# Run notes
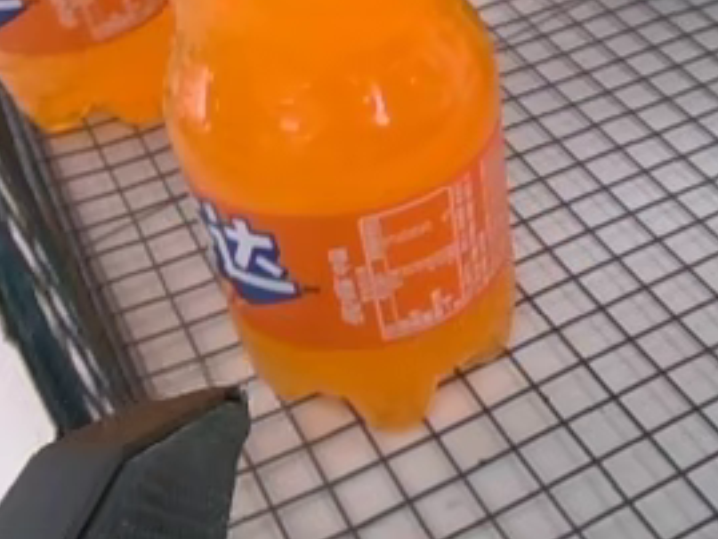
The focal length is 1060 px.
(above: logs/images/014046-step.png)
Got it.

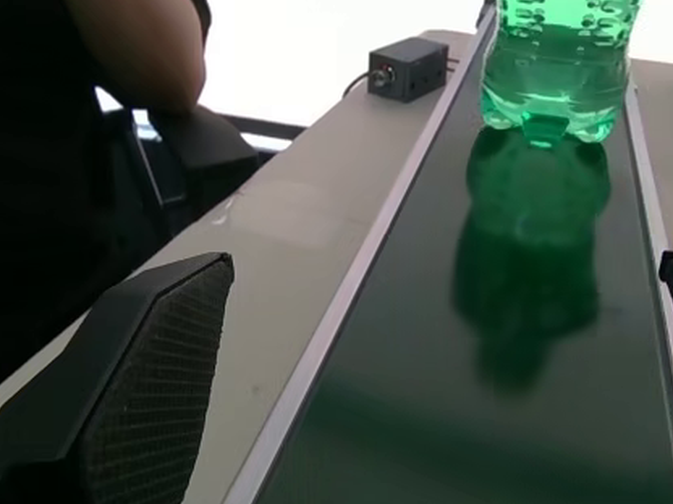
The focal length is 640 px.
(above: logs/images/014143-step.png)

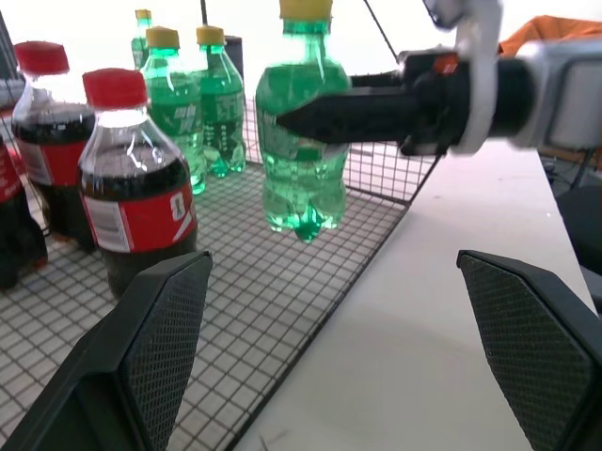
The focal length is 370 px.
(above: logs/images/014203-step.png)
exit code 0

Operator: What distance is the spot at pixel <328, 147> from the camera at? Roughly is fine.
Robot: 22cm
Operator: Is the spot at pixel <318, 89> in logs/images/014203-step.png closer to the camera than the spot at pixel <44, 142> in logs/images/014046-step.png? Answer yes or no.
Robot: yes
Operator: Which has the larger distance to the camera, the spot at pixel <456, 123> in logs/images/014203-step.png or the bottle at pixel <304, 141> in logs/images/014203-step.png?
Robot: the bottle at pixel <304, 141> in logs/images/014203-step.png
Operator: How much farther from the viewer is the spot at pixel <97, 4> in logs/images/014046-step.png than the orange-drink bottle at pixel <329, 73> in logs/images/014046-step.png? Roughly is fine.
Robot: 12cm
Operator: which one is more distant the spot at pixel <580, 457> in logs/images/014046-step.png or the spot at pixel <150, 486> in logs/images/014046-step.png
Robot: the spot at pixel <580, 457> in logs/images/014046-step.png
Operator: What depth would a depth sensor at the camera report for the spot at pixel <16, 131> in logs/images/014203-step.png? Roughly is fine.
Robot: 25cm
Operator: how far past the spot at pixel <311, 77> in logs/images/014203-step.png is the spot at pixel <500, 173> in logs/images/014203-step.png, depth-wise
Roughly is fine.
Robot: 27cm
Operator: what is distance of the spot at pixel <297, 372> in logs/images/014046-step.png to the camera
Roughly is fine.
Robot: 22cm
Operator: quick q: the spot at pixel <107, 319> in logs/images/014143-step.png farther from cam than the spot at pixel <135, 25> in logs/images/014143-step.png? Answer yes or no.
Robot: no
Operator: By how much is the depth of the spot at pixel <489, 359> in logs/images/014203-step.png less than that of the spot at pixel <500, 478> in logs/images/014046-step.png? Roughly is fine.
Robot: 13cm
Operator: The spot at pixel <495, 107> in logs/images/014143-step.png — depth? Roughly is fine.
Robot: 29cm
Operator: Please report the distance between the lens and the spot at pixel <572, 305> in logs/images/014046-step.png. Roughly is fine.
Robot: 25cm
